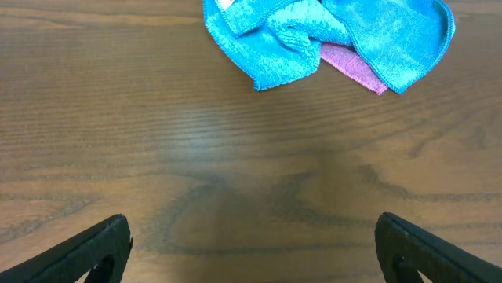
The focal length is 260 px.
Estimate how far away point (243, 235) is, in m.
0.178
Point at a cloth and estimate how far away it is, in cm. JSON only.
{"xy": [339, 55], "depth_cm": 27.2}
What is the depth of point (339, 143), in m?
0.225
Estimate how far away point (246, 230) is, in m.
0.180
